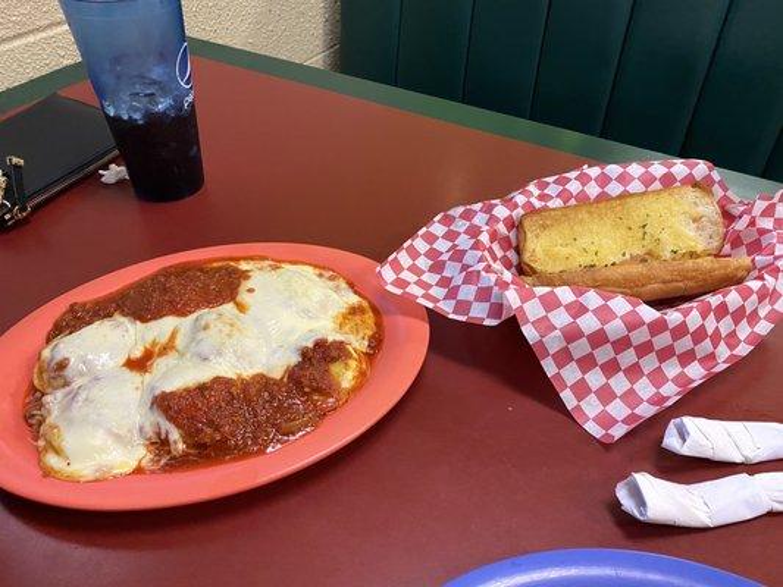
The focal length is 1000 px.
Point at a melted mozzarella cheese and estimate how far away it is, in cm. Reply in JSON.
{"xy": [185, 364], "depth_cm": 61.0}
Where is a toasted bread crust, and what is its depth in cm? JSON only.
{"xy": [655, 278], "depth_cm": 69.4}
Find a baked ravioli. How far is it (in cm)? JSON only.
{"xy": [199, 367], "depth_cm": 60.7}
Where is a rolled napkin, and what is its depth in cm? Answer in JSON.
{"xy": [701, 499], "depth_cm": 57.1}
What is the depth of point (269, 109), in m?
1.01
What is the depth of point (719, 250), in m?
0.75
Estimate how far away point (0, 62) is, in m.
1.04
